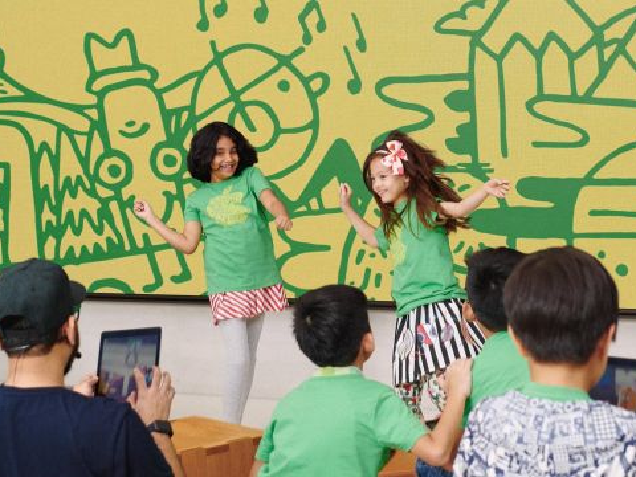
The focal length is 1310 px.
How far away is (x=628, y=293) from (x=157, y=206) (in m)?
2.23

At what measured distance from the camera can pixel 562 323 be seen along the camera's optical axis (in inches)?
76.0

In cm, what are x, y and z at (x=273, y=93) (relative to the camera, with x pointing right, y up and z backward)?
(-20, 65, -586)

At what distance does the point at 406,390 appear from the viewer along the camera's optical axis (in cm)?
410

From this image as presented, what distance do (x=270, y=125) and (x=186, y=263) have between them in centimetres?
77

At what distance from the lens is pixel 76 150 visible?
6305 millimetres

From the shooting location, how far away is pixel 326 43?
18.8ft

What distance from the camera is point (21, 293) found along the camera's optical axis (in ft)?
7.33

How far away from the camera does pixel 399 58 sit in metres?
5.55

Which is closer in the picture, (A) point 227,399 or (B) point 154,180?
(A) point 227,399

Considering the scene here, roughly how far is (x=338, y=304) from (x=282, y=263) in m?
3.16

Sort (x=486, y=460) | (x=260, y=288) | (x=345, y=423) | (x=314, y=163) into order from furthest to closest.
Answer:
(x=314, y=163)
(x=260, y=288)
(x=345, y=423)
(x=486, y=460)

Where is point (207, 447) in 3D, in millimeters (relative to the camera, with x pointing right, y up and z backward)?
(-286, -542, -3421)

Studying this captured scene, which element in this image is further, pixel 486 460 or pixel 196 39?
pixel 196 39

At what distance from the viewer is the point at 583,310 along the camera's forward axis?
1.93 meters

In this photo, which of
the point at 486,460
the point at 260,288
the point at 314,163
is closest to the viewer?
the point at 486,460

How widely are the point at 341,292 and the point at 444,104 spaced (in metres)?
2.84

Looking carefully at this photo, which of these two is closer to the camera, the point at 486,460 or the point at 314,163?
the point at 486,460

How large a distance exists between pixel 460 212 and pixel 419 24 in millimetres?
1603

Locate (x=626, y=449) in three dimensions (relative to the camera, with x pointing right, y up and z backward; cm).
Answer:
(44, -30, -185)

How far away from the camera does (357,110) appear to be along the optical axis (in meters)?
5.68

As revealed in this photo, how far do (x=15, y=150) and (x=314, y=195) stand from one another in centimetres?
157

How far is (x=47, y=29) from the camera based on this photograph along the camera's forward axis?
247 inches
